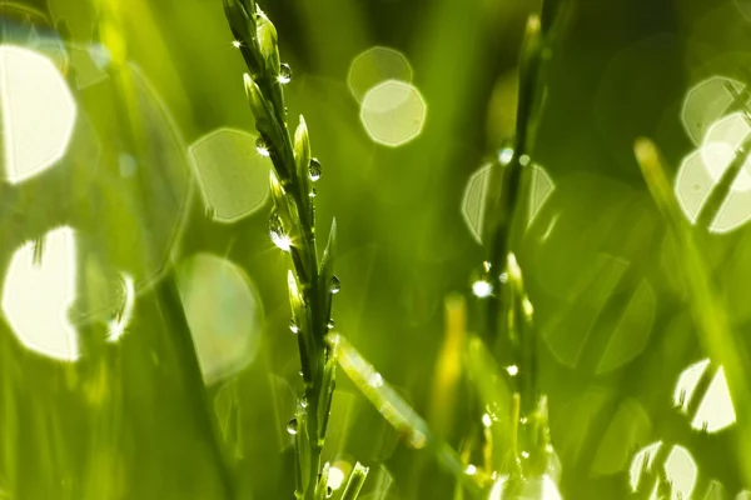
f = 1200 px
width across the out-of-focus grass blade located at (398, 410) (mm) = 3
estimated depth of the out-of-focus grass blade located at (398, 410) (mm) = 124
